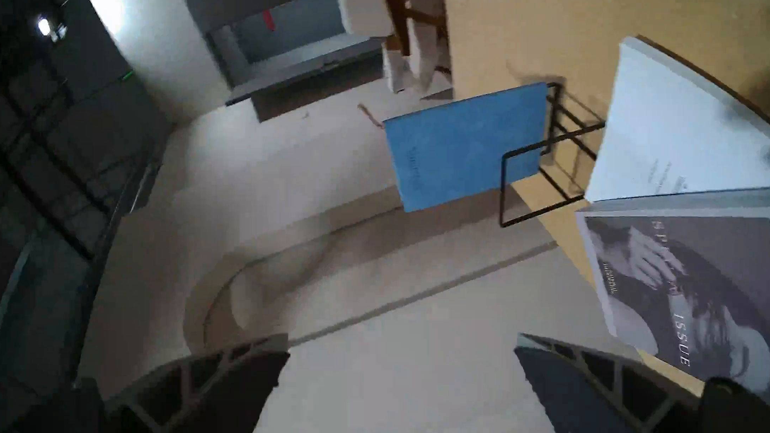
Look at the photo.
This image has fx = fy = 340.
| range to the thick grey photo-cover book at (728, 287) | 223 millimetres |
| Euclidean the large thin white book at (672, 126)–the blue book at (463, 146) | 243 millimetres |
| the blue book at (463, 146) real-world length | 220 millimetres |
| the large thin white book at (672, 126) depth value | 273 millimetres |
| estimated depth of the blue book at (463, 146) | 453 millimetres |
